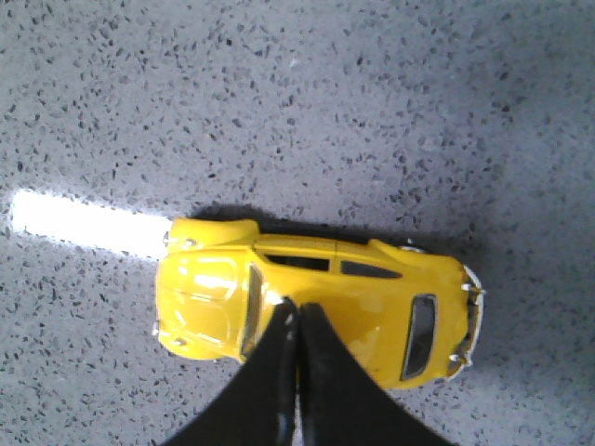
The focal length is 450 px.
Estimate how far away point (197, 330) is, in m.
0.14
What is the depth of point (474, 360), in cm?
16.6
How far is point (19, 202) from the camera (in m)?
0.17
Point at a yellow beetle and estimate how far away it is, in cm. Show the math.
Location: (403, 307)
Edge pixels: (156, 279), (478, 328)
Size in the image = sqrt((478 - 156)^2 + (328 - 279)^2) = 326 px
Physical size ≈ 10.6 cm
Depth = focal length * physical size / size in the image = 450 * 10.6 / 326 = 14.6 cm
